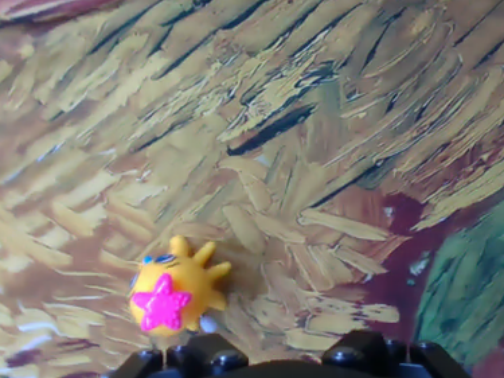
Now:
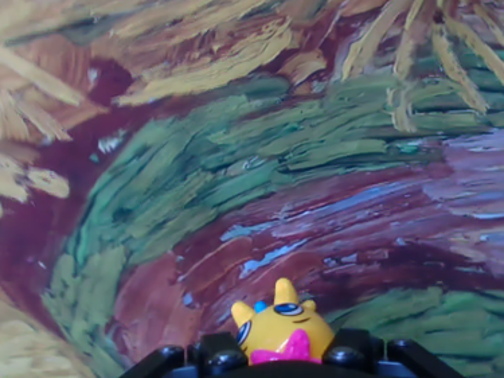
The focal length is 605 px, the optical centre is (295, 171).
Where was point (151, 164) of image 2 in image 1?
[458, 274]
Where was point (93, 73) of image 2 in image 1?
[389, 209]
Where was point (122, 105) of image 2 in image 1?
[420, 230]
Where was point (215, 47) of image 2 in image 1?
[485, 157]
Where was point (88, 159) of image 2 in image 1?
[406, 284]
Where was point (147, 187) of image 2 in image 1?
[461, 294]
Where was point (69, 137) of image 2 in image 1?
[385, 270]
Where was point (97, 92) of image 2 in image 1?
[396, 224]
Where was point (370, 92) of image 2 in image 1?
out of view
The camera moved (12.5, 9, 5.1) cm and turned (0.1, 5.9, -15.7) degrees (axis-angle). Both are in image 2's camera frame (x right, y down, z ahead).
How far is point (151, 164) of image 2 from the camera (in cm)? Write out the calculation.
In image 1: (458, 274)
Lens distortion: small
Corrected for the turn = (458, 274) rotated by (-0.1, -5.9, 15.7) degrees = (360, 304)
Disparity in x = 360 - 151 = 209 px
Pixels from centre = 360 - 295 = 65 px
Depth = (focal length × move right - pixels from centre × move ahead) / disparity = (605 × 12.5 - 65 × 5.1) / 209 = (7562.5 - 331.5) / 209 = 7231 / 209 = 34.6 cm
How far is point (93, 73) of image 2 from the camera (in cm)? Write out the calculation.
In image 1: (389, 209)
Lens distortion: small
Corrected for the turn = (389, 209) rotated by (-0.1, -5.9, 15.7) degrees = (313, 225)
Disparity in x = 313 - 93 = 220 px
Pixels from centre = 313 - 295 = 18 px
Depth = (focal length × move right - pixels from centre × move ahead) / disparity = (605 × 12.5 - 18 × 5.1) / 220 = (7562.5 - 91.8) / 220 = 7470.7 / 220 = 34.0 cm
